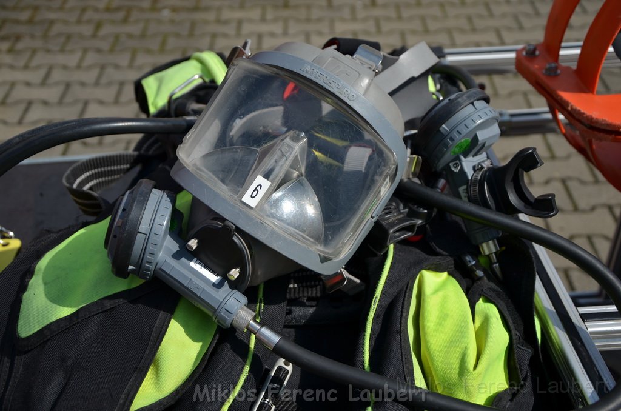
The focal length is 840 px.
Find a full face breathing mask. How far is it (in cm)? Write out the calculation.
Position in the image: (278, 170)
Edge pixels: (141, 276), (380, 87)
Apparent span = √((380 − 141)² + (276 − 87)²) = 305 px
True span ≈ 25.2 cm
Depth = focal length × true span / apparent span = 840 × 25.2 / 305 = 69.4 cm
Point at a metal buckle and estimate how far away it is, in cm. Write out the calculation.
Position in the image: (183, 86)
Edge pixels: (165, 103), (201, 74)
Apparent span = √((201 − 165)² + (103 − 74)²) = 46 px
True span ≈ 4.9 cm
Depth = focal length × true span / apparent span = 840 × 4.9 / 46 = 89.5 cm
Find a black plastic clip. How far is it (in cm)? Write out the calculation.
Position in the image: (512, 187)
Edge pixels: (470, 179), (553, 196)
Apparent span = √((553 − 470)² + (196 − 179)²) = 85 px
True span ≈ 7.5 cm
Depth = focal length × true span / apparent span = 840 × 7.5 / 85 = 74.1 cm
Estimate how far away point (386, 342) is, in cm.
71.0
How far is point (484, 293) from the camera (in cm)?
75.4
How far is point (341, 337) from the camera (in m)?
0.763
